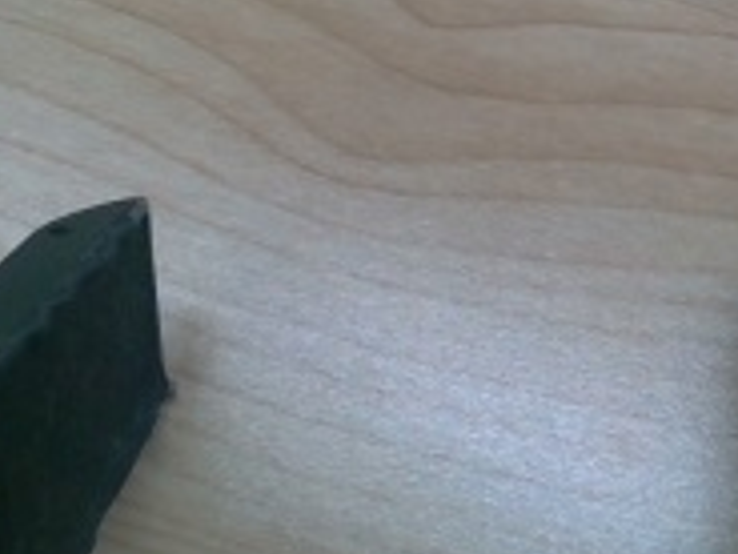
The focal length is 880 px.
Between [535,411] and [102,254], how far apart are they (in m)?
0.05

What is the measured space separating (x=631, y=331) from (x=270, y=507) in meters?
0.05

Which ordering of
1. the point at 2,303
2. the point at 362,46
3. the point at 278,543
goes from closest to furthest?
the point at 2,303 < the point at 278,543 < the point at 362,46

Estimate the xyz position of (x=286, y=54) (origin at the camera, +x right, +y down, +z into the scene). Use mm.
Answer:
(-12, -32, 125)

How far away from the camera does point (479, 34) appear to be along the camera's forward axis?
12.5 cm

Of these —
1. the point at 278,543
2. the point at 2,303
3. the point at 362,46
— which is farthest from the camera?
the point at 362,46

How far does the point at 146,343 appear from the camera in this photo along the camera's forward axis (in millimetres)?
87

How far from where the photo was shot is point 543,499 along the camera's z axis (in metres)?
0.10

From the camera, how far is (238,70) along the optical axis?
0.12 meters

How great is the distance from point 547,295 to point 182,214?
0.05 meters

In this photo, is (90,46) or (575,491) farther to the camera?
(90,46)

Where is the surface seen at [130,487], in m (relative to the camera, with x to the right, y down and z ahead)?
(-0.026, 0.023, 0.101)

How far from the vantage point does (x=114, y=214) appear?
0.277ft

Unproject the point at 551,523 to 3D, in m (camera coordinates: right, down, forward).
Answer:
(0.020, 0.027, 0.098)

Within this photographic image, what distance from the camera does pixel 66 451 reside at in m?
0.07

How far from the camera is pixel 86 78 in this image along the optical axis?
0.12 metres

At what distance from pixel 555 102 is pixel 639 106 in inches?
0.46

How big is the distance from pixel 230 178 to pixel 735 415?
0.07 m

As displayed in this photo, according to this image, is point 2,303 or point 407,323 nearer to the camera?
point 2,303

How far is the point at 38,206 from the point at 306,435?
1.87 inches

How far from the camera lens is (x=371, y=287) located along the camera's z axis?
0.11 metres

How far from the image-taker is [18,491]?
65mm

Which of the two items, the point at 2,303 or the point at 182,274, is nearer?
the point at 2,303
